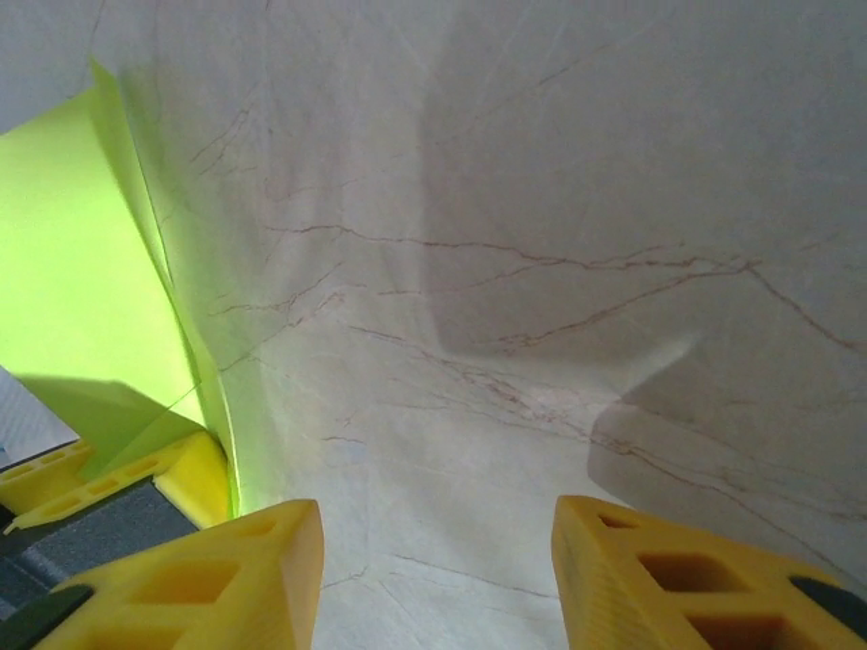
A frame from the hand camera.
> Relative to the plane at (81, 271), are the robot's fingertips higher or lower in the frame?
lower
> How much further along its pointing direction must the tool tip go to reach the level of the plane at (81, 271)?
9.5 cm
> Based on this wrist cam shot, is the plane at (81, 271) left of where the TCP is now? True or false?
true
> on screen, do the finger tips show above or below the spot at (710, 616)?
above
